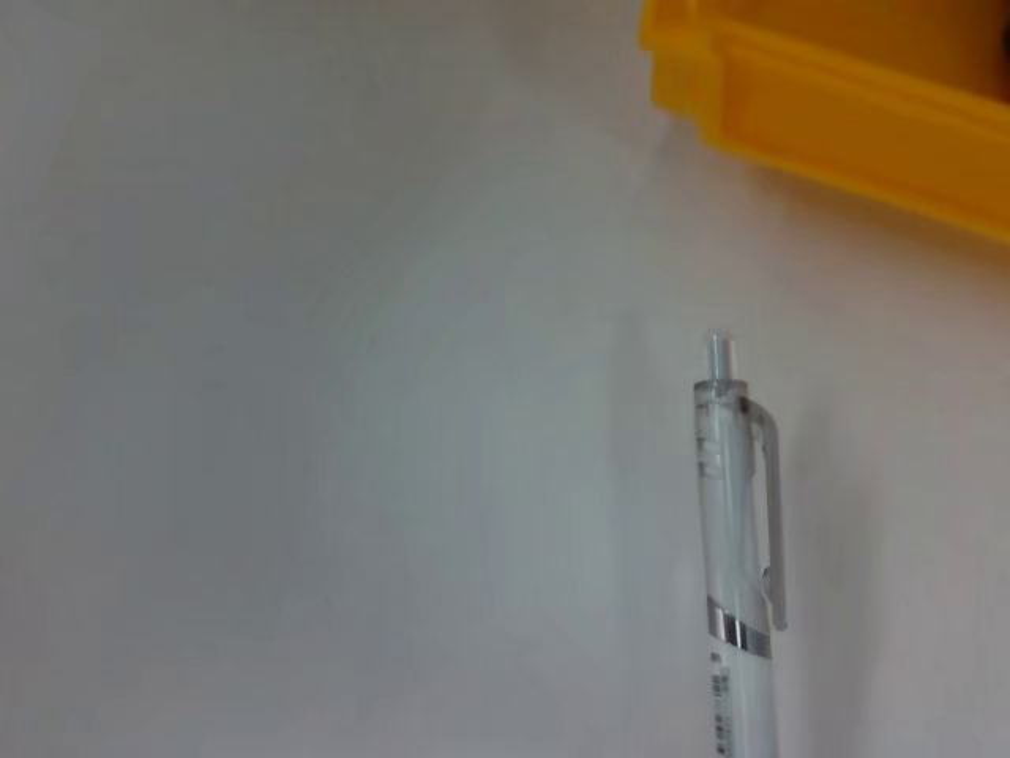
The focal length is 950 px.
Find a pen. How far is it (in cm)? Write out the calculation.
Pixel: (731, 419)
Edges: (705, 546), (782, 542)
Apparent size = sqrt((782 - 705)^2 + (546 - 542)^2) = 77 px
Actual size: about 1.9 cm
Depth = focal length * actual size / apparent size = 950 * 1.9 / 77 = 23.4 cm
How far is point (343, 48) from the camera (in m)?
0.26
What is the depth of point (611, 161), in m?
0.25
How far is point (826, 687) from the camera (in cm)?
21.7
